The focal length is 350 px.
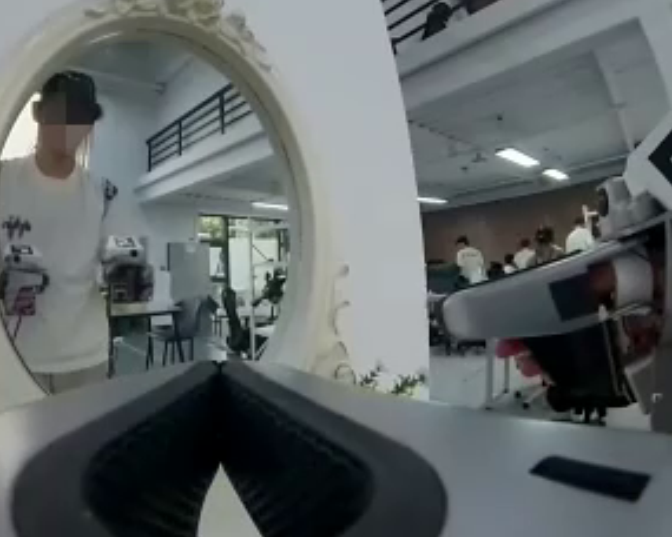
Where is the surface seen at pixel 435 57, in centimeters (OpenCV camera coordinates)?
(90.9, -167.2, 268.5)

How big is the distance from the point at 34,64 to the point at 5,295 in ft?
0.855

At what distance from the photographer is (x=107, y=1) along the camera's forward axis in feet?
0.970

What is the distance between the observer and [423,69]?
2.833 m

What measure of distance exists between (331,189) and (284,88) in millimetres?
195

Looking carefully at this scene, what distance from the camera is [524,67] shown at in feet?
8.015

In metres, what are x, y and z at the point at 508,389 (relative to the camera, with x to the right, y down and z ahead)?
(1.746, 1.238, 3.680)

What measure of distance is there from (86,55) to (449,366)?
476.3 cm

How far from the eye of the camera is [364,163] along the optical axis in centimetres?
73.3

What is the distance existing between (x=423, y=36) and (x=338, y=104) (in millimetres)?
3277

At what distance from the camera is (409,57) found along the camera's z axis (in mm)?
2846

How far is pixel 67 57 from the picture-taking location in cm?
28.5

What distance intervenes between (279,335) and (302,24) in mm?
594

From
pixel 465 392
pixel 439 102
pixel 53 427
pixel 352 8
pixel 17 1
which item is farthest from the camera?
pixel 465 392

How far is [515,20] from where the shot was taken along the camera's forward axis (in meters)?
2.207

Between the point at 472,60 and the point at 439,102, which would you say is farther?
the point at 439,102

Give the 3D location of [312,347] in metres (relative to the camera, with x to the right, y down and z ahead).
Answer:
(-0.034, 0.124, 0.572)

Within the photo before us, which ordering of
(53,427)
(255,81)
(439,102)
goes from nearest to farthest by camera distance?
(53,427) → (255,81) → (439,102)

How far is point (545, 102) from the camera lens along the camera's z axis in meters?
3.586

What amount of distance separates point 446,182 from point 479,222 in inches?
42.89

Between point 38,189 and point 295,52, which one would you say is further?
point 295,52

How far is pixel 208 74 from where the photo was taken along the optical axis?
0.462 metres

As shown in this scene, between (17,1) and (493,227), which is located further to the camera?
(493,227)
